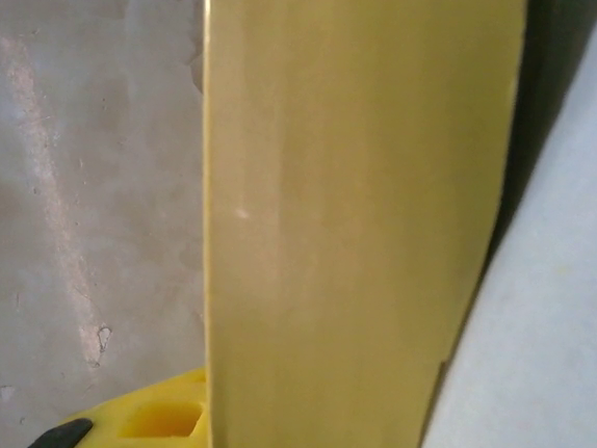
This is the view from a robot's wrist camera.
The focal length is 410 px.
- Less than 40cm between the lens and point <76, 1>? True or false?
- true
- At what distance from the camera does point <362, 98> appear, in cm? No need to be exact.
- about 5cm
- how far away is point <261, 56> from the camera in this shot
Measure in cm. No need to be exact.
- about 5cm
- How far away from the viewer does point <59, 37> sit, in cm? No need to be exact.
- about 17cm
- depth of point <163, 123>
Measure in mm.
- about 181mm
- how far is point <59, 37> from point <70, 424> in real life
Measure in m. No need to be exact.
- about 0.17m
